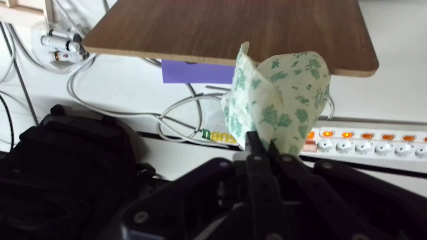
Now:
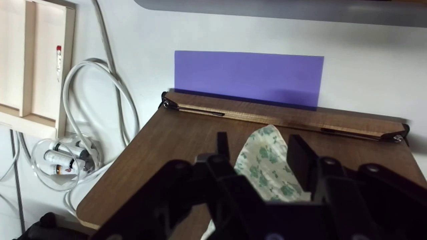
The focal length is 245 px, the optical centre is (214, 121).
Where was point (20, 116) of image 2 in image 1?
[8, 6]
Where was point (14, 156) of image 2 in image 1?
[11, 55]
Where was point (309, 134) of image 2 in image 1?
out of view
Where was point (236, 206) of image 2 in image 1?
on the gripper
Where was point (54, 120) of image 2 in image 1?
[41, 10]
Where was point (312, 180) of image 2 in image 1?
on the gripper
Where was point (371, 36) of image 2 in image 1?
out of view
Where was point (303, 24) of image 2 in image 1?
out of view
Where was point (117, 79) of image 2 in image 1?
out of view
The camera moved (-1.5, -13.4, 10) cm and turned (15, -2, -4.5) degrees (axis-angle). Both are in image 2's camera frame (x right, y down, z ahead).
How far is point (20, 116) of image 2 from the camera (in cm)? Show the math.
Same point in image 1: (8, 6)
Lens distortion: small
Without the rotation = (8, 6) rotated by (-15, 2, 4.5) degrees = (45, 66)
Shift in y = 66 − 116 = -50 px
Pixels from centre = 66 − 121 = -55 px
Depth = (focal length × move down − pixels from centre × move ahead) / shift = (245 × (-13.4) − (-55) × 10) / (-50) = (-3283 − (-550)) / (-50) = -2733 / (-50) = 54.7 cm
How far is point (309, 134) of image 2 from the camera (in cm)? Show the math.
Same point in image 1: out of view, so can't triangulate
Depth ≈ 38.4 cm
